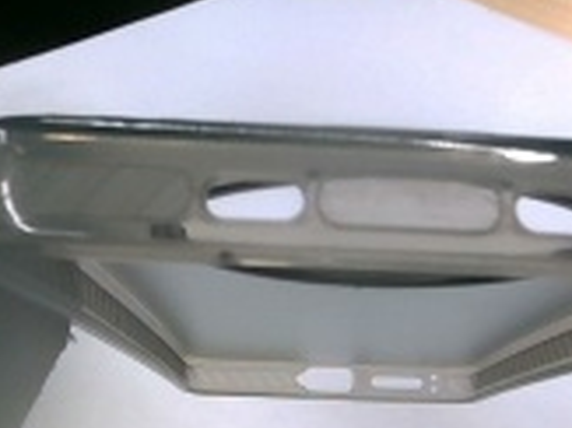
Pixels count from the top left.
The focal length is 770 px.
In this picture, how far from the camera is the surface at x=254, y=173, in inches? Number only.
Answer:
2.3
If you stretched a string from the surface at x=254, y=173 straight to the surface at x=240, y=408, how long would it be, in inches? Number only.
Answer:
9.7
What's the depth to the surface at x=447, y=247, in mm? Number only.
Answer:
58
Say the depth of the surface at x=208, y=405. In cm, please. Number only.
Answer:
29.6
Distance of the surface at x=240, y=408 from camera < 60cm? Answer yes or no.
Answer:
yes
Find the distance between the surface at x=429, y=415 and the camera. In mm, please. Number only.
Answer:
277
